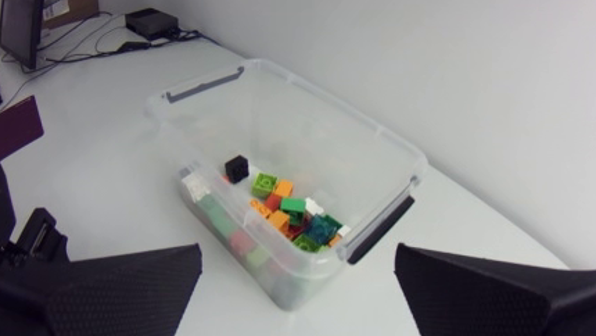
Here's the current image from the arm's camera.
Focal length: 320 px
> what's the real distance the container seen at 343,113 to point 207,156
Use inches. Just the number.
8.3
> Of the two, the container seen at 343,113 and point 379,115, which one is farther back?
point 379,115
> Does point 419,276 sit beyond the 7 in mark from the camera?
no
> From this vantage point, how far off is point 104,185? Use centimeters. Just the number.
45.4
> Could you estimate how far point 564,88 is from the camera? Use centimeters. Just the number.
34.6
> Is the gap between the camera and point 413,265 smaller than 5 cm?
no
